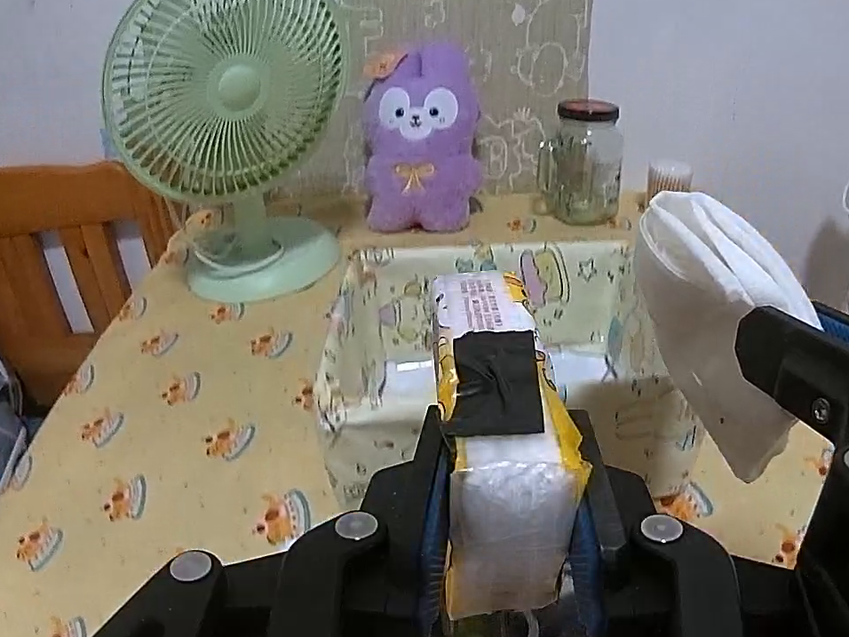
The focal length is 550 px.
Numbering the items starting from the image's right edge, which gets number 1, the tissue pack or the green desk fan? The tissue pack
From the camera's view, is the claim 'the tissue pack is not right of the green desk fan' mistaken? Yes
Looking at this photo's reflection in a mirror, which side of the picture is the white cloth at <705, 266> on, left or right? Left
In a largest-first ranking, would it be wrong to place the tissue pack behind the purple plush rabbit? No
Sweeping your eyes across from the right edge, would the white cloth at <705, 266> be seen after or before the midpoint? Before
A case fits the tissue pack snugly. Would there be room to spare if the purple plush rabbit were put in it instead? No
